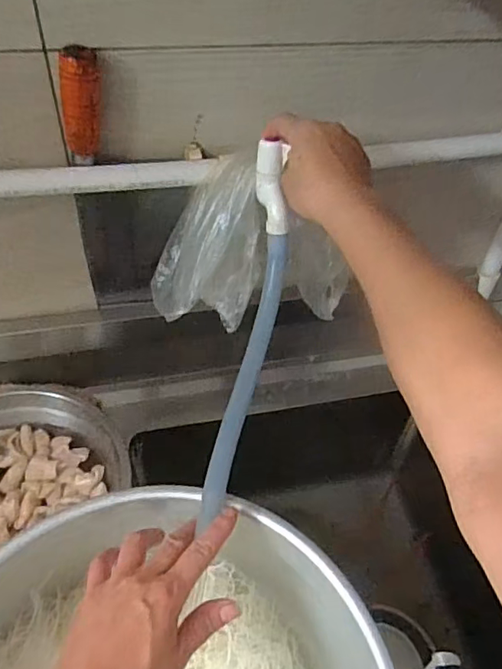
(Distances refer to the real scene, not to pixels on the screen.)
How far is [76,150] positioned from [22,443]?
0.37 m

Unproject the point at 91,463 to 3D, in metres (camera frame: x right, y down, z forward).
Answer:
(-0.197, 0.159, 0.662)

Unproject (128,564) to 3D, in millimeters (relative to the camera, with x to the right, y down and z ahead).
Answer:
(-90, 170, 396)

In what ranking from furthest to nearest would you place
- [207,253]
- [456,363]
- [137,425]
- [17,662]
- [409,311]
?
[137,425] > [207,253] > [17,662] > [409,311] > [456,363]

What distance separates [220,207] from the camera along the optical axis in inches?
21.03

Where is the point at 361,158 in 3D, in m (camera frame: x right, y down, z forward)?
(0.091, -0.144, 0.441)

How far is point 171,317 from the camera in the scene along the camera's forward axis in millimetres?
566

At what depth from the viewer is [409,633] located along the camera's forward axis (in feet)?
2.53

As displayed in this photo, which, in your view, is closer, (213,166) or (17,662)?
(17,662)

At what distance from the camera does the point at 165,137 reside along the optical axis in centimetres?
55.5

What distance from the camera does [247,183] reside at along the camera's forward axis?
51.8 cm

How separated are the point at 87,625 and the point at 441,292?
0.32 m

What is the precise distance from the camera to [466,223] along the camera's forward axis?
79.4 cm

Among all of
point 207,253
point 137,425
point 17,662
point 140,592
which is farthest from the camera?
point 137,425

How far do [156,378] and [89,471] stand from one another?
0.22 meters

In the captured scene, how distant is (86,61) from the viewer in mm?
460

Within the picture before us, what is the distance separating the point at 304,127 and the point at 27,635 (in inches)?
18.61

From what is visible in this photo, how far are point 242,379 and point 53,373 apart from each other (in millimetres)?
381

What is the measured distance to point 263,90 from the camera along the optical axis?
679 millimetres

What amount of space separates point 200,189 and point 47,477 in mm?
387

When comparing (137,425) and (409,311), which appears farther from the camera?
(137,425)

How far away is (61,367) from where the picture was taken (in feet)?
2.52

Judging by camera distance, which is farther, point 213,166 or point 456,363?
point 213,166
